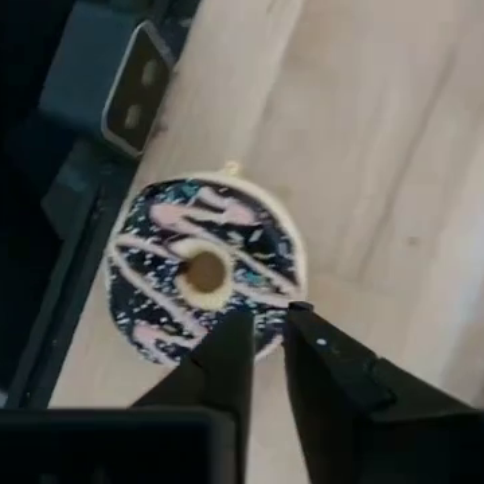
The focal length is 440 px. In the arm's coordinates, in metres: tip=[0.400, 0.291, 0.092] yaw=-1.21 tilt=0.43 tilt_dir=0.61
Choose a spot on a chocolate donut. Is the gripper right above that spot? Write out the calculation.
Chocolate donut: pixel (203, 269)
Where the gripper would land: (270, 297)
Gap right in the picture ≈ -0.026 m
Gap up in the picture ≈ 0.012 m
Picture right, in the arm's axes = (cos(yaw), sin(yaw)) = (cos(-1.21), sin(-1.21)) = (0.353, -0.936)
Picture up, in the arm's axes = (-sin(yaw), cos(yaw)) = (0.936, 0.353)
Move = gap right × picture right + gap up × picture up = -0.026 × (0.353, -0.936) + 0.012 × (0.936, 0.353) = (0.002, 0.029) m
New position = tip + move = (0.400, 0.291) + (0.002, 0.029) = (0.402, 0.320) m
Distance to move = √(0.002² + 0.029²) = 0.029 m
Lined up (within 0.02 m)? 0.029 ≥ 0.02, so no
